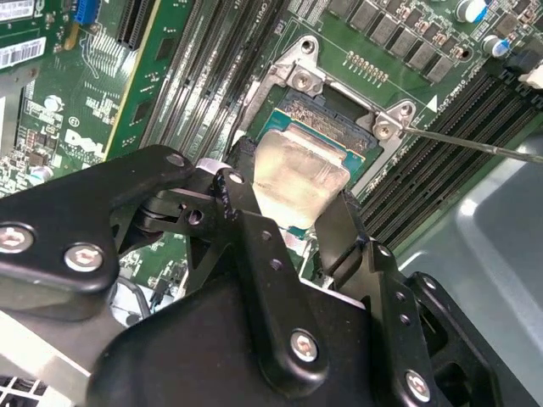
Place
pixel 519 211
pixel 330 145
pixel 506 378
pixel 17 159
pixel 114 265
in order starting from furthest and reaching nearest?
pixel 17 159, pixel 519 211, pixel 330 145, pixel 506 378, pixel 114 265

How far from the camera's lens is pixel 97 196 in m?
0.075

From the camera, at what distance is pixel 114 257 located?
64 millimetres

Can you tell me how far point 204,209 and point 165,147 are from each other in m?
0.024

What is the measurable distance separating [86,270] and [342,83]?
0.133 m

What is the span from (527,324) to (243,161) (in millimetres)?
132

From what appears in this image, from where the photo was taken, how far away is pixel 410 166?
17.4cm

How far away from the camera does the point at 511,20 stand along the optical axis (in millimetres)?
137

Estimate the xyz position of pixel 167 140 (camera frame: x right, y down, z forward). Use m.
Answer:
(-0.052, -0.031, 0.170)

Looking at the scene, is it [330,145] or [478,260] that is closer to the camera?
[330,145]

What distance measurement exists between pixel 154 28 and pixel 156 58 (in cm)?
1.5

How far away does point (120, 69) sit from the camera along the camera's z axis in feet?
0.501

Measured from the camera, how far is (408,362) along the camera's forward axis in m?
0.072

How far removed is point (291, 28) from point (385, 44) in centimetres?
4.1

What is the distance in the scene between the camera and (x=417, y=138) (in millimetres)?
169

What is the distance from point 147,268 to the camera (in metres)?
0.227

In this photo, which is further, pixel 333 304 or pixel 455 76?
pixel 455 76

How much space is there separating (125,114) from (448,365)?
14.2cm

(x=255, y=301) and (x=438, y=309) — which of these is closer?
(x=255, y=301)

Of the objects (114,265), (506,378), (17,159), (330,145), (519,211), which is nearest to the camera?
(114,265)

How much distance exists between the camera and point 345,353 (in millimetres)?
74

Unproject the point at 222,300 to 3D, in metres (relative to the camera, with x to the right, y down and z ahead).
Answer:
(-0.010, 0.021, 0.071)

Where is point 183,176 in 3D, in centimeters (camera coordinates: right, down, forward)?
(-2.6, -0.8, 10.3)
